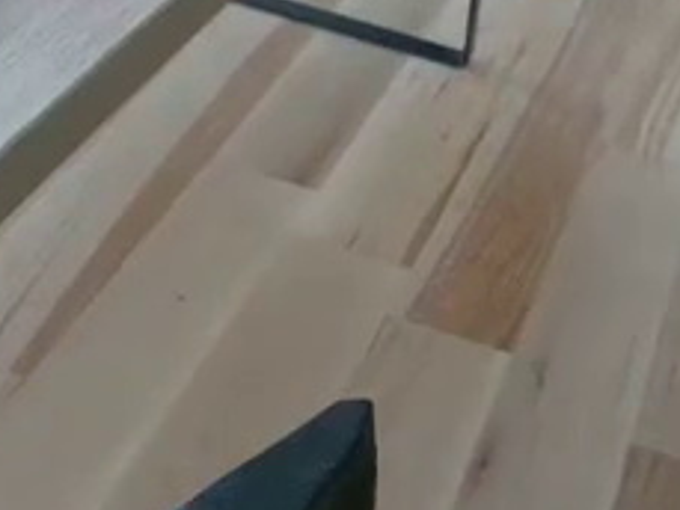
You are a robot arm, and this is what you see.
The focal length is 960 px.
Q1. Point (479, 262) — depth? Answer in cm. Tell me briefly.
A1. 33.8 cm, roughly.

Q2. Point (538, 398) — depth? Answer in cm. Tell me briefly.
A2. 29.8 cm, roughly.

Q3. Point (283, 354) — depth? Answer in cm. Tell me briefly.
A3. 31.1 cm, roughly.

Q4. Point (46, 330) — depth? Answer in cm. Tell me briefly.
A4. 31.9 cm, roughly.

Q5. Point (230, 78) — depth? Answer in cm. Tell me briefly.
A5. 40.7 cm, roughly.

Q6. Point (51, 354) — depth? Answer in cm. Tell me briefly.
A6. 31.3 cm, roughly.

